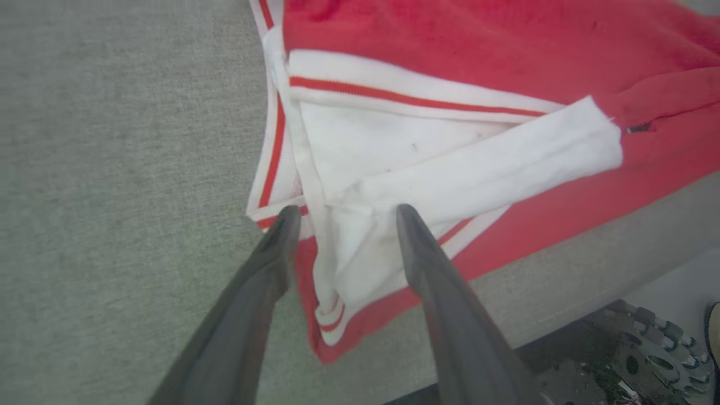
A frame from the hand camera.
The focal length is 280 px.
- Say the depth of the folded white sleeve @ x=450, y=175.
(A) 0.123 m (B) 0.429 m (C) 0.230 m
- A
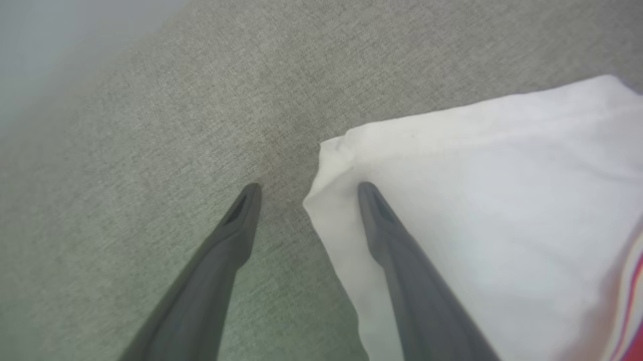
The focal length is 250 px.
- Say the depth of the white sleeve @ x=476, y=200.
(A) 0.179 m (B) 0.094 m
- B
